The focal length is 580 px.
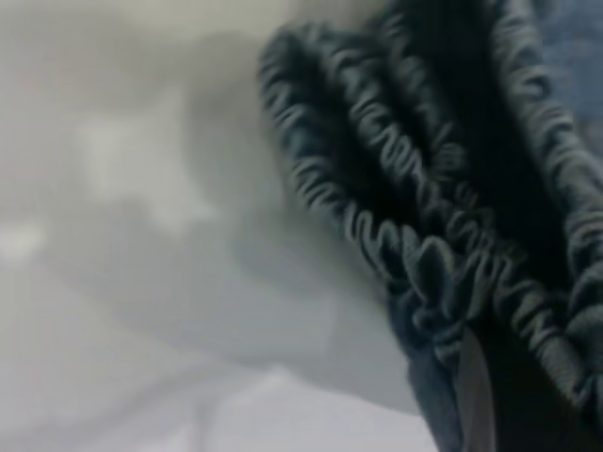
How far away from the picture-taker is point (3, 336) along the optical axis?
0.400 feet

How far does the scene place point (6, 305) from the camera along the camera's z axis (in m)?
0.122

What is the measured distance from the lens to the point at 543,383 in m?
0.098

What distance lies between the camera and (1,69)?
0.121 m

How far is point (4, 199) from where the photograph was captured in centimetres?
12.1
